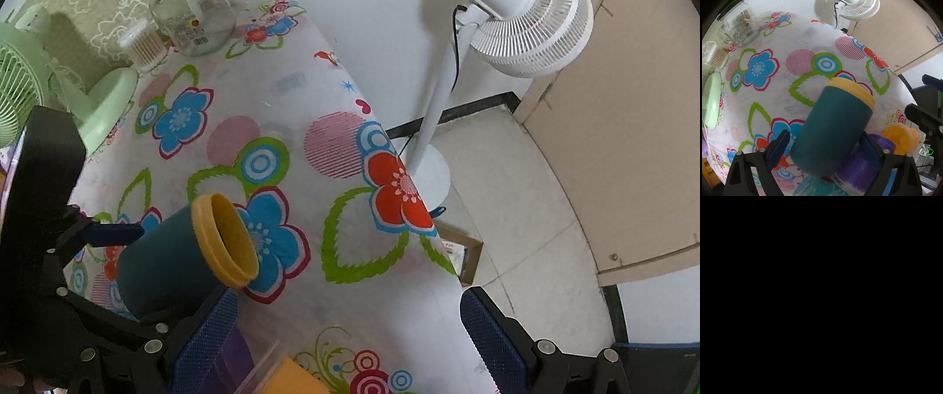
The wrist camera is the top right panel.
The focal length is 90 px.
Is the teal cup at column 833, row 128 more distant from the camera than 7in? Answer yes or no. no
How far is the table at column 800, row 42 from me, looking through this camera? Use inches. approx. 5.7in
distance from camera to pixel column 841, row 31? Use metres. approx. 0.155m
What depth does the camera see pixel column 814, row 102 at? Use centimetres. approx. 13.5cm
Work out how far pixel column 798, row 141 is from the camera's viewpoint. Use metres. approx. 0.089m
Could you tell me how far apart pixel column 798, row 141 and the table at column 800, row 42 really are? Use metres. approx. 0.168m
